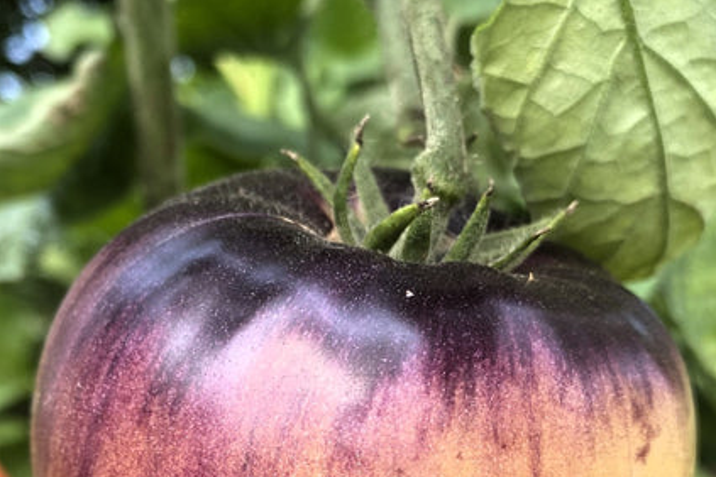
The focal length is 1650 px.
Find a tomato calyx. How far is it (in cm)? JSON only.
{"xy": [418, 219], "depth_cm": 22.1}
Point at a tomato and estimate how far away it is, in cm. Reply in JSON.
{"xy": [354, 476], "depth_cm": 20.8}
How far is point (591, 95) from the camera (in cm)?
23.4
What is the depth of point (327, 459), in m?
0.21
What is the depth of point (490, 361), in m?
0.21
